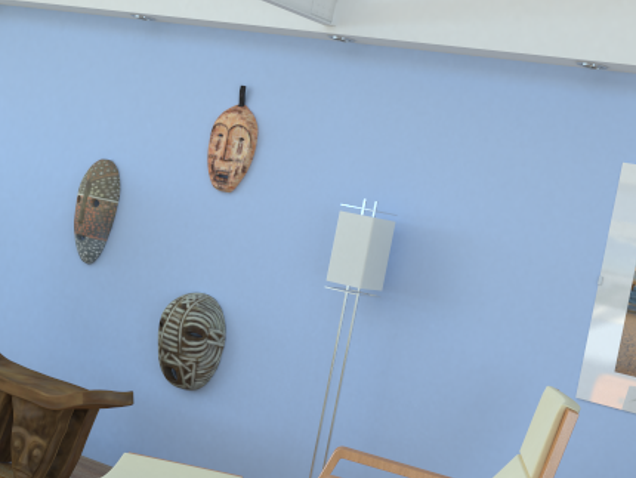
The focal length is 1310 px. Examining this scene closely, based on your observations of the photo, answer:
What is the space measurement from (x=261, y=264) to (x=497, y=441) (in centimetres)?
143

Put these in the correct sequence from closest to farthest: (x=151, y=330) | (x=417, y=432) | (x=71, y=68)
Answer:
1. (x=417, y=432)
2. (x=151, y=330)
3. (x=71, y=68)

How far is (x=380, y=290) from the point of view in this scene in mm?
5680

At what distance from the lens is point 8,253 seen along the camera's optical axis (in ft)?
23.0

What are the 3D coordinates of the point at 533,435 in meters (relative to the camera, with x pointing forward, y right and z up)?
(4.57, 0.75, -0.69)

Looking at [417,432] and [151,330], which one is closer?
[417,432]

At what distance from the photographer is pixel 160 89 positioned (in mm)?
6502

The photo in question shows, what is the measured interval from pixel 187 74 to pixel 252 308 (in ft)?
4.01

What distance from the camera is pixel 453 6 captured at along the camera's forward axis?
5.37 m

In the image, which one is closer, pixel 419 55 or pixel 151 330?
pixel 419 55

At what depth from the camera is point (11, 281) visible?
6973 millimetres

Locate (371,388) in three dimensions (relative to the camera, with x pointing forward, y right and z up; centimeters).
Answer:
(566, 23, -64)

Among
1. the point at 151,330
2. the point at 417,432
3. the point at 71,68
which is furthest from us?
the point at 71,68

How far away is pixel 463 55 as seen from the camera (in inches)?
219

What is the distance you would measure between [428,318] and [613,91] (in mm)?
1215

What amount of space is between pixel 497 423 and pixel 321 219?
1240mm

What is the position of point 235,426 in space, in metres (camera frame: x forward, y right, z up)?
(6.06, -0.38, -0.87)

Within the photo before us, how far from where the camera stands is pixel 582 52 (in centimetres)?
503

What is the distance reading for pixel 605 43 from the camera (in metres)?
4.98

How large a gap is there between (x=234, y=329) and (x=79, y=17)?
195 centimetres

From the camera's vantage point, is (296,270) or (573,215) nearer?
(573,215)

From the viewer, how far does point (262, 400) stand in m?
5.98

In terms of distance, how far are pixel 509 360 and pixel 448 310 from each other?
348 mm
